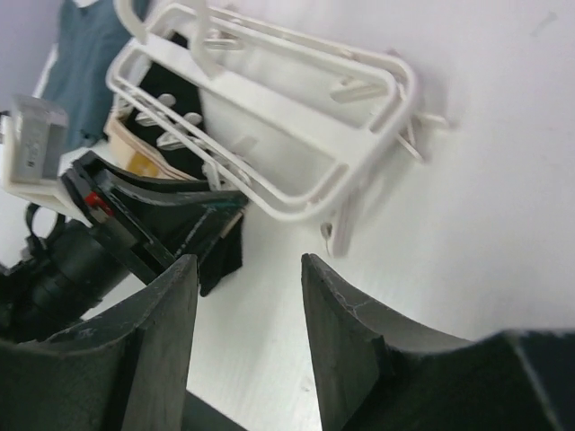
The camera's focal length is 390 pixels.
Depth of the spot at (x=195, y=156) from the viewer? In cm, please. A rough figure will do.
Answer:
Approximately 36 centimetres.
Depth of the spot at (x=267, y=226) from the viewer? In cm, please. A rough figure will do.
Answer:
Approximately 31 centimetres.
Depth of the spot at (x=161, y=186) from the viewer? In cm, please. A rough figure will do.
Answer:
Approximately 29 centimetres.
